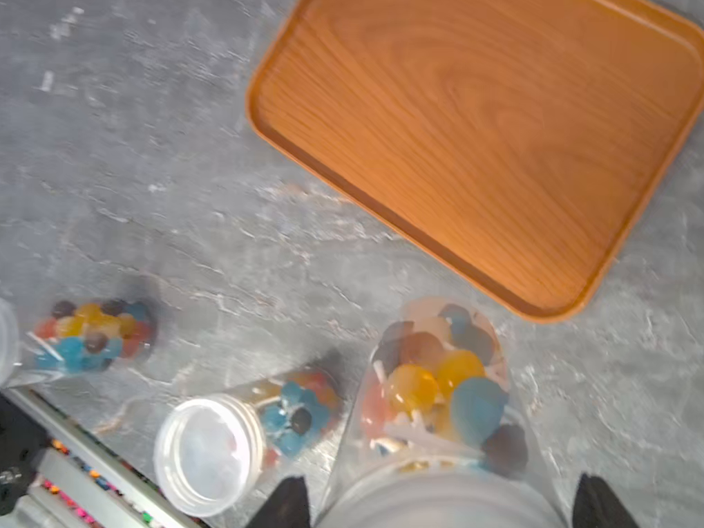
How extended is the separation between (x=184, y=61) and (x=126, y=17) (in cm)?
8.1

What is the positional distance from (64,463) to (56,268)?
0.157 metres

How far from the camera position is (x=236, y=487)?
0.259 meters

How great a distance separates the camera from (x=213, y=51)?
0.432 metres

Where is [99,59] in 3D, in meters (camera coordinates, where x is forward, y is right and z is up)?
(0.478, -0.230, 0.180)

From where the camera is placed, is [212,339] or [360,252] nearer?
[360,252]

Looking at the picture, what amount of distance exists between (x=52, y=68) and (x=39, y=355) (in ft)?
0.936

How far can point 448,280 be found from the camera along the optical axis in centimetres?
33.7

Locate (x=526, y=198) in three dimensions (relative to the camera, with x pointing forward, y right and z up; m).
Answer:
(0.317, 0.127, 0.045)

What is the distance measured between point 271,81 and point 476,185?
7.67 inches

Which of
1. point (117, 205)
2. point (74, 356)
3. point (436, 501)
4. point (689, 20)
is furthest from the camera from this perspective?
point (117, 205)

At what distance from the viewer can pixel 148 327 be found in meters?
0.426

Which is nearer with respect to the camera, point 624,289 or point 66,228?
point 624,289

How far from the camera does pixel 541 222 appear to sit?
1.022 ft

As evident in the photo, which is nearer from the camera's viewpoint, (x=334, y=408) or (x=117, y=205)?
(x=334, y=408)

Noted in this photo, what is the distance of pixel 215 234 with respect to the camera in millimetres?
415

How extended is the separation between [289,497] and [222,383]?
327 mm

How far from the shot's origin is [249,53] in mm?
417

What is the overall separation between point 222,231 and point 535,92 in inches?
10.71

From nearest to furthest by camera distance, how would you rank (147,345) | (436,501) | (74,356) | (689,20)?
1. (436,501)
2. (689,20)
3. (74,356)
4. (147,345)

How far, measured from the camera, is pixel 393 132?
0.359 m

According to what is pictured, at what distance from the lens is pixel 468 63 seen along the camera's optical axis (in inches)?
13.41

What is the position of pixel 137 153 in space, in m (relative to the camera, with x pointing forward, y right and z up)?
(0.452, -0.184, 0.093)
